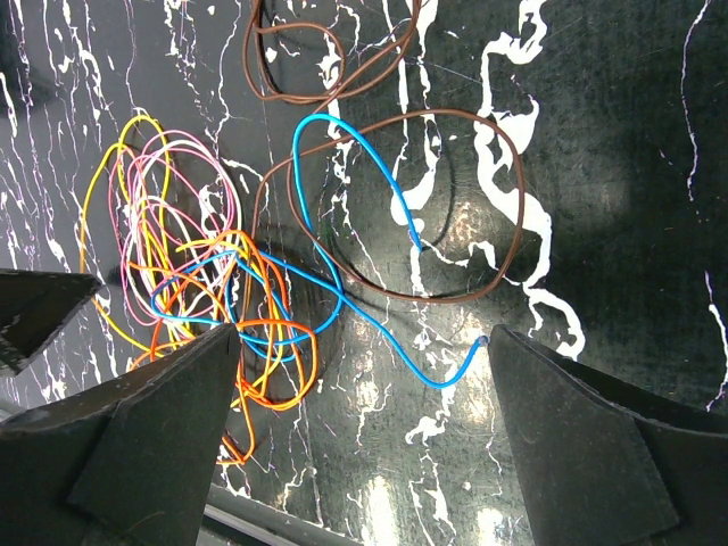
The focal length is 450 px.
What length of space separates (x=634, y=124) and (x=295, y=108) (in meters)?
0.141

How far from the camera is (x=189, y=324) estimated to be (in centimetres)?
28.3

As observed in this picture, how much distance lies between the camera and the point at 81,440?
67mm

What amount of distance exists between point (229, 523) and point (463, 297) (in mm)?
258

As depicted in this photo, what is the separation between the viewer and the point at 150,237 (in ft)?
0.932

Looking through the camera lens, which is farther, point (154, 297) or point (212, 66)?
point (154, 297)

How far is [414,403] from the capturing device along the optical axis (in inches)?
8.02

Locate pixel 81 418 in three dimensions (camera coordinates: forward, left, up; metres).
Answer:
(0.072, 0.047, -0.023)

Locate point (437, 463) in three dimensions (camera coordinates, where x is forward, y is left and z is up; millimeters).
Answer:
(203, -32, -85)

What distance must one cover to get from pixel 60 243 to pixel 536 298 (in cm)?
38.5

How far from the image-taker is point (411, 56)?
17.3cm

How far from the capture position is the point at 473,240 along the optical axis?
17.3 centimetres

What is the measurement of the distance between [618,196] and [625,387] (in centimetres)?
7.7

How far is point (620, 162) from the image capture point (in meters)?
0.141

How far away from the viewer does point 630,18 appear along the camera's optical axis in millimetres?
132

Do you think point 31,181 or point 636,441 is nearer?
point 636,441

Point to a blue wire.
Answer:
(334, 273)

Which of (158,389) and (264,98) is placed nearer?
(158,389)
